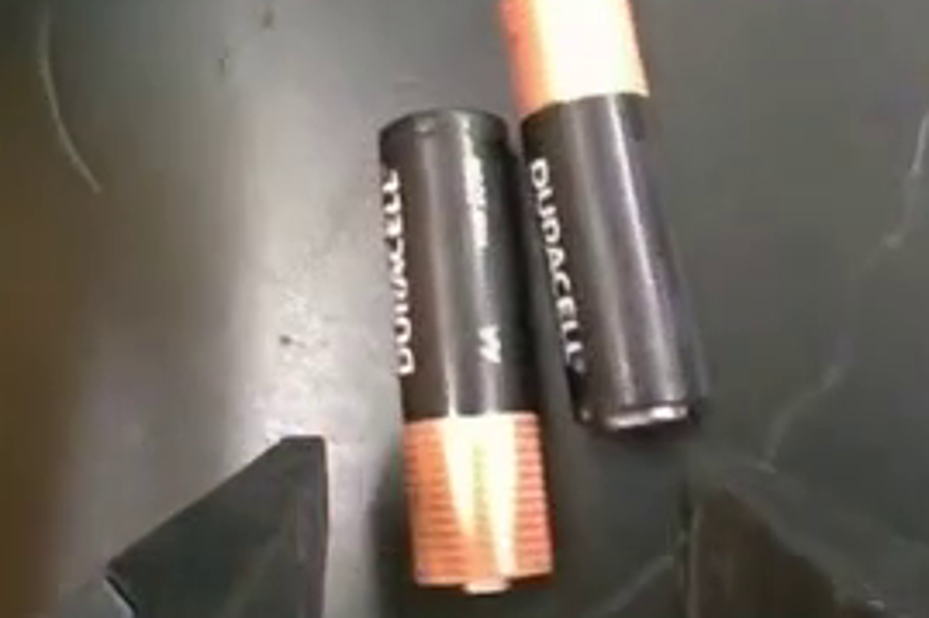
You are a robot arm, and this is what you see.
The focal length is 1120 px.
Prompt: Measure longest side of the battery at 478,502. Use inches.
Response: 1.9 in

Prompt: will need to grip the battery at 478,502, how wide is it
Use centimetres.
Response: 1.3 cm

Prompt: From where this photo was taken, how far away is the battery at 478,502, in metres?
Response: 0.110 m

